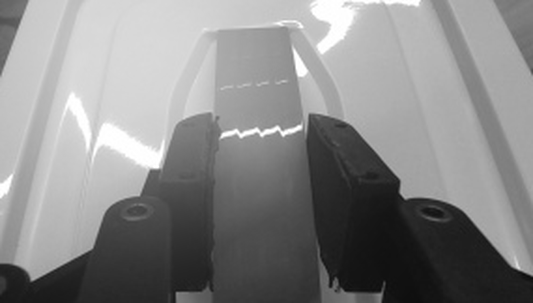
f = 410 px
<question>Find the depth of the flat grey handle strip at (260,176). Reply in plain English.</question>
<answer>The camera is separated from the flat grey handle strip at (260,176) by 9.4cm.</answer>
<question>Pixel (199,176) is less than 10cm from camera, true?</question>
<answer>yes</answer>
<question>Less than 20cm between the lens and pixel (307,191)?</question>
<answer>yes</answer>
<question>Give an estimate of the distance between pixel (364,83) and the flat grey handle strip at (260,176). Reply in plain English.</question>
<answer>The vector from pixel (364,83) to the flat grey handle strip at (260,176) has a length of 5.0cm.</answer>
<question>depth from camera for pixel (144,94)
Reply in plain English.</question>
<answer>Pixel (144,94) appears at a camera distance of 11.9cm.</answer>
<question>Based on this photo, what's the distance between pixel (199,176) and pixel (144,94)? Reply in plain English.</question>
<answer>A string stretched from pixel (199,176) to pixel (144,94) would measure 5.6cm.</answer>
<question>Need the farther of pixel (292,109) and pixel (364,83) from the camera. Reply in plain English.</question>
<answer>Between pixel (292,109) and pixel (364,83), the object deeper in the scene is pixel (364,83).</answer>
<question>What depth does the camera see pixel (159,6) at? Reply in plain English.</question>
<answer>In this image, the depth of pixel (159,6) is roughly 14.3cm.</answer>
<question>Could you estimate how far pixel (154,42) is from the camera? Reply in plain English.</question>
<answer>The distance between the lens and pixel (154,42) is 13.1cm.</answer>
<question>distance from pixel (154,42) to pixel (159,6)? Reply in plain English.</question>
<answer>The 3D distance between pixel (154,42) and pixel (159,6) comes to 2.0cm.</answer>
